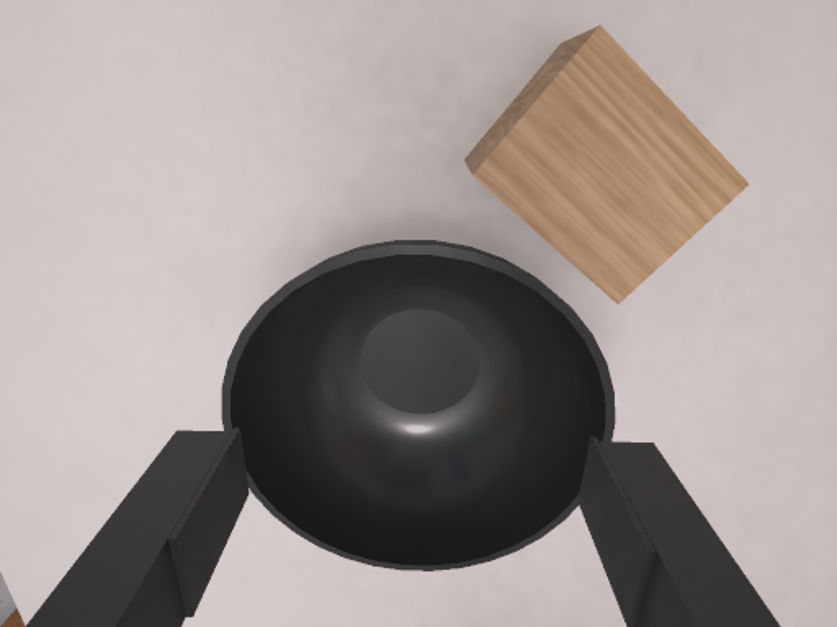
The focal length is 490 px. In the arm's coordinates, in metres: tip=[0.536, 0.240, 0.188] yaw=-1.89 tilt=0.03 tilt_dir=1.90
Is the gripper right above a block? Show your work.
Block: at (604, 164)
Where the gripper would land: (424, 288)
Error right in the picture ~ 0.048 m
Error up in the picture ~ 0.052 m
Picture right, in the arm's axes = (cos(yaw), sin(yaw)) = (cos(-1.89), sin(-1.89)) = (-0.314, -0.949)
Picture up, in the arm's axes = (-sin(yaw), cos(yaw)) = (0.949, -0.314)
Move = error right * picture right + error up * picture up = 0.048 * (-0.314, -0.949) + 0.052 * (0.949, -0.314) = (0.034, -0.062) m
Target = tip + move = (0.536, 0.240) + (0.034, -0.062) = (0.570, 0.178) m
Length of the move = sqrt(0.034**2 + (-0.062)**2) = 0.071 m
Lined up (within 0.02 m)? 0.071 >= 0.02, so no
